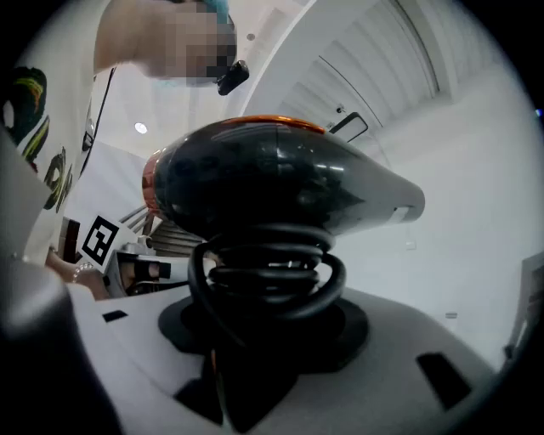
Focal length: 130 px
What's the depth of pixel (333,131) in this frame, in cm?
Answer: Approximately 84.7 cm.
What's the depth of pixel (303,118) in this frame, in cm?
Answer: Approximately 108.6 cm.
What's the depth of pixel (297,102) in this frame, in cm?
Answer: Approximately 92.9 cm.
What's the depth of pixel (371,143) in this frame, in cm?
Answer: Approximately 107.8 cm.
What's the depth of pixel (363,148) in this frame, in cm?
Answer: Approximately 117.5 cm.
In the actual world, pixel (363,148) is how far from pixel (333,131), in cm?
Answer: roughly 65.7 cm
